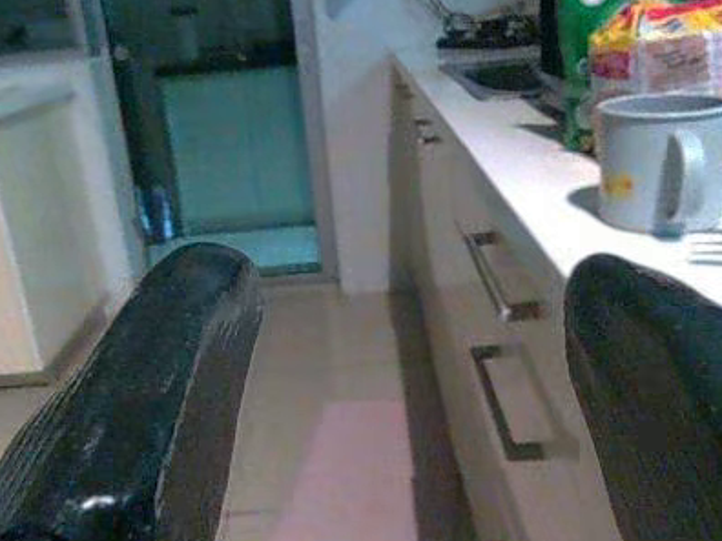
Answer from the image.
distance between point (651, 203) and point (179, 474) (metres) = 0.45
distance between point (471, 110) and point (660, 230) (metres) = 0.53
sensor-to-point (179, 474) distance (metres) = 0.07
